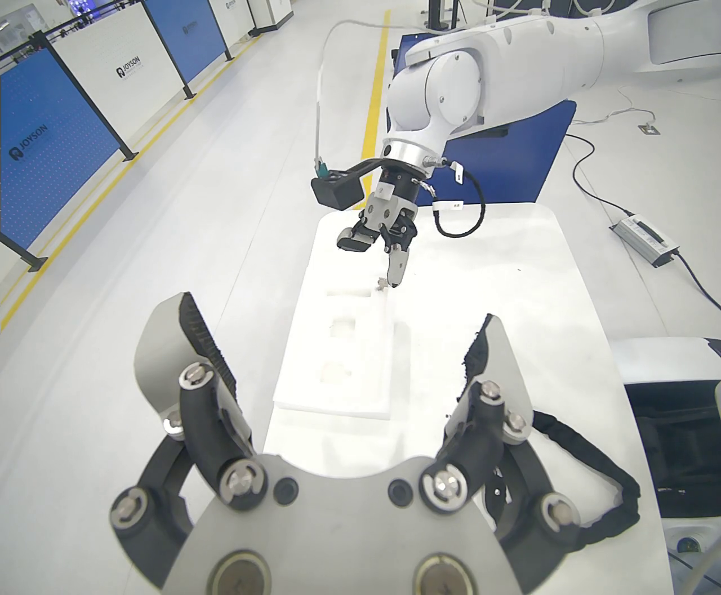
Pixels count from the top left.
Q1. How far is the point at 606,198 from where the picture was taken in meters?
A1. 1.414

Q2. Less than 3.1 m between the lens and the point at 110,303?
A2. yep

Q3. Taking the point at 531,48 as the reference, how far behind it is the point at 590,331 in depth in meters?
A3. 0.196

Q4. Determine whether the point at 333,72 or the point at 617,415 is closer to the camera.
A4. point at 617,415

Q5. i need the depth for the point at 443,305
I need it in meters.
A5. 0.554

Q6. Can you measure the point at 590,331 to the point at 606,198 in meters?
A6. 1.522

